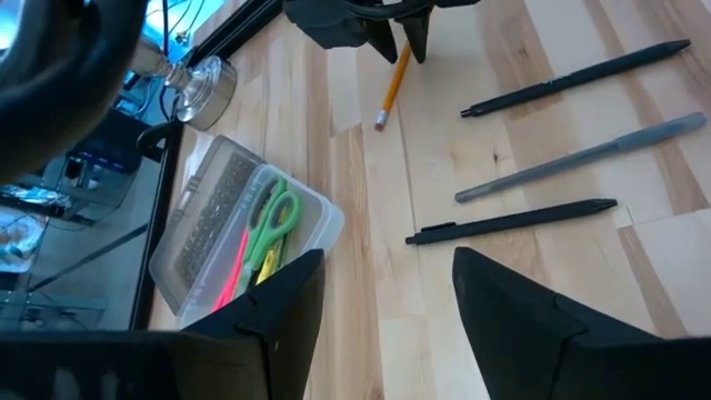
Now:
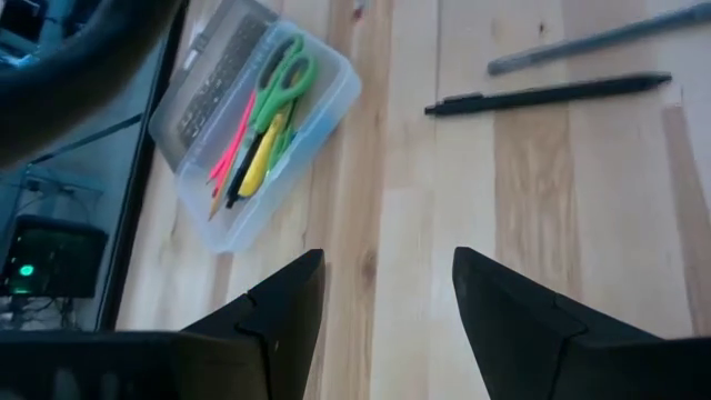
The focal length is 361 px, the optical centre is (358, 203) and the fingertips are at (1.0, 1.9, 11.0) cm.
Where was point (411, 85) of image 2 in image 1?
[389, 214]
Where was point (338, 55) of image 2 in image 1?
[319, 195]
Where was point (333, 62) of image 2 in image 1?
[316, 200]
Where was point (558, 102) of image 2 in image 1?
[524, 227]
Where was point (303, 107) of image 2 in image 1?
[293, 243]
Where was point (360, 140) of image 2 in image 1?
[350, 270]
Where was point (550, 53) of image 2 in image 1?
[508, 182]
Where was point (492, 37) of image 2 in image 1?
[455, 167]
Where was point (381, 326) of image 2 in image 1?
out of view
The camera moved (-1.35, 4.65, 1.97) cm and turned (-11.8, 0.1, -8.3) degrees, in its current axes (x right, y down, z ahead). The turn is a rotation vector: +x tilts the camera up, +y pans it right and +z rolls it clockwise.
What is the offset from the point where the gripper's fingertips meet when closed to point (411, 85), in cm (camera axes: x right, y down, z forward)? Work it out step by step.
Same point in image 1: (389, 214)
Lens distortion: small
Corrected for the turn = (389, 214) rotated by (11.8, -0.1, 8.3) degrees = (392, 144)
Parallax in y = 144 - 85 = 59 px
Pixels from centre = 144 - 203 = -59 px
Depth = (focal length * move down - pixels from centre * move ahead) / parallax = (361 * 4.65 - (-59) * 1.97) / 59 = (1678.65 - (-116.23)) / 59 = 1794.88 / 59 = 30.4 cm
Right of the camera = (x - centre x) * depth / focal length = (411 - 358) * 30.4 / 361 = 4.5 cm
Down from the camera = (y - centre y) * depth / focal length = (85 - 203) * 30.4 / 361 = -9.9 cm
From the fingertips = (right, down, depth) - fingertips = (4.5, -9.9, 30.4) - (1.0, 1.9, 11.0) = (3.5, -11.8, 19.4) cm
Between the fingers? no
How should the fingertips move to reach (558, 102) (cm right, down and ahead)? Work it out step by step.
Same point in image 1: (524, 227)
Lens distortion: small
Corrected for the turn = (524, 227) rotated by (11.8, -0.1, 8.3) degrees = (524, 176)
Parallax in y = 176 - 102 = 74 px
Pixels from centre = 176 - 203 = -27 px
Depth = (focal length * move down - pixels from centre * move ahead) / parallax = (361 * 4.65 - (-27) * 1.97) / 74 = (1678.65 - (-53.19)) / 74 = 1731.84 / 74 = 23.4 cm
Right of the camera = (x - centre x) * depth / focal length = (558 - 358) * 23.4 / 361 = 13.0 cm
Down from the camera = (y - centre y) * depth / focal length = (102 - 203) * 23.4 / 361 = -6.5 cm
From the fingertips = (right, down, depth) - fingertips = (13.0, -6.5, 23.4) - (1.0, 1.9, 11.0) = (12.0, -8.4, 12.4) cm
Between the fingers? no
